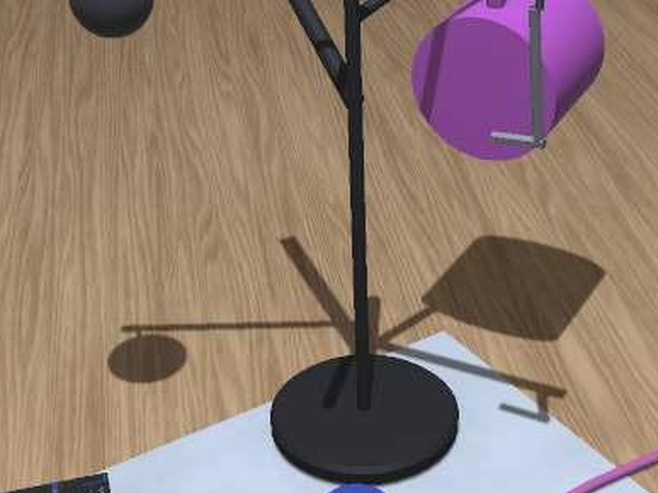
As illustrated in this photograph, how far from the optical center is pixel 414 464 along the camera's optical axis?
735mm

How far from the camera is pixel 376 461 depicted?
734 millimetres

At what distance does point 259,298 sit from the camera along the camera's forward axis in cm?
91.2

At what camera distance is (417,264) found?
0.943 m

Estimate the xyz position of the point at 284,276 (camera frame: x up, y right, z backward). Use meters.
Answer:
(-0.022, -0.033, -0.936)

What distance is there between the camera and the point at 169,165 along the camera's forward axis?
1.096 meters

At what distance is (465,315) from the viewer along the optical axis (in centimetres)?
88.4

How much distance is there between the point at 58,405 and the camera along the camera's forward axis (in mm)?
814

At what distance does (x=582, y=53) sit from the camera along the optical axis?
72.2cm

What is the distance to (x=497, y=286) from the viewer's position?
0.914m
